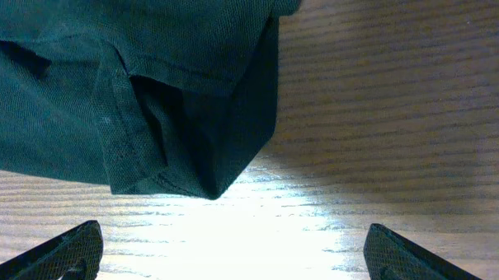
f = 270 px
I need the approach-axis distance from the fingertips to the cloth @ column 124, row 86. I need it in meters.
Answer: 0.045 m ahead.
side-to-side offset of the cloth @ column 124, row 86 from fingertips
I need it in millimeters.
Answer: Best guess: 48 mm left.
